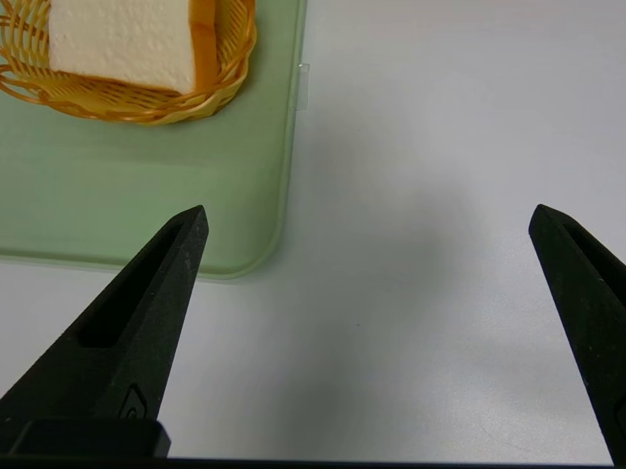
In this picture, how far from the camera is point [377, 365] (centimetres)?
Roughly 23.2 cm
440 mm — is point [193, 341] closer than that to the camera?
Yep
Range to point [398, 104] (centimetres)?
Roughly 25.0 cm
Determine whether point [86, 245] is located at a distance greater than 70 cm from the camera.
Nope
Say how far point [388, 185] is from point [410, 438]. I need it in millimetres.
Roughly 139 mm
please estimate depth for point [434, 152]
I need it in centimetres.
Roughly 24.0 cm
